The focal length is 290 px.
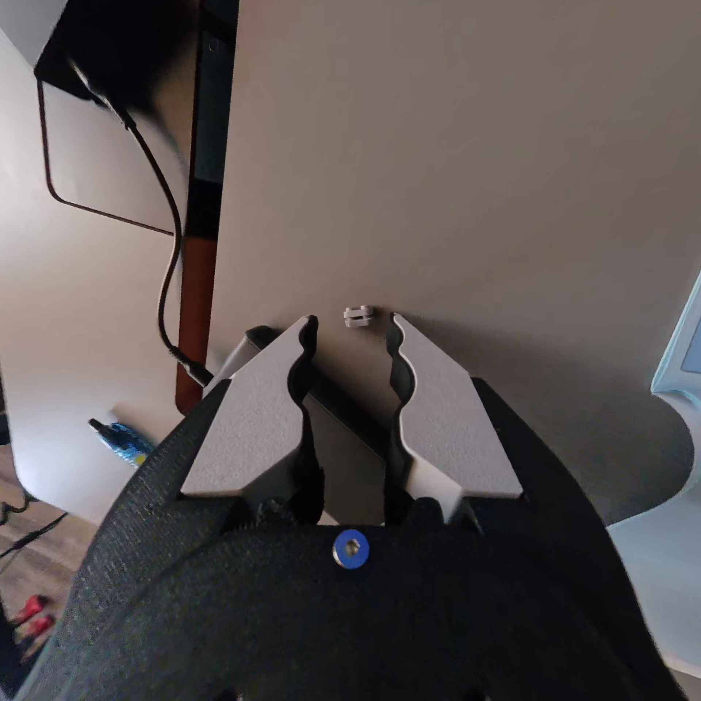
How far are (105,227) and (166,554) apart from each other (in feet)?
0.662

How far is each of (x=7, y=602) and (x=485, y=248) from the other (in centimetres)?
405.5

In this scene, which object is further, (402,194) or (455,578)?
(402,194)

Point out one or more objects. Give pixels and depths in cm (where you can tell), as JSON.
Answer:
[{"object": "blue pen", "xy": [121, 441], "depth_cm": 21.8}, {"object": "grey table", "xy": [474, 190], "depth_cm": 13.0}, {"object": "black cable", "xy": [167, 284]}]

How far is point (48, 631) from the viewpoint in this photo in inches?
87.70

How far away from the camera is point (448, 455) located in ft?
0.231

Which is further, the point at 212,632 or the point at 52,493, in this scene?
the point at 52,493

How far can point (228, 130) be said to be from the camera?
14.6cm

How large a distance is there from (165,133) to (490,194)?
0.542 feet

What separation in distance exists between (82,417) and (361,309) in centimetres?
24.2

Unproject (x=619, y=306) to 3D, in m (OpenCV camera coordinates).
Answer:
(0.119, -0.019, 0.130)

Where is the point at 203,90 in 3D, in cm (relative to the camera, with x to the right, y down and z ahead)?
(-7.2, -12.8, 14.5)

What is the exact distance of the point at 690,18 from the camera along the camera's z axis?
0.332 feet

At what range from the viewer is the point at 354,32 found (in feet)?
0.405

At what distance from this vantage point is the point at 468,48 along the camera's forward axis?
4.59 inches

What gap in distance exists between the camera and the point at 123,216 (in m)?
0.172

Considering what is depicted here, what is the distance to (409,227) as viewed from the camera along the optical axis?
5.52 inches

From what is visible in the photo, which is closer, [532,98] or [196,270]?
[532,98]
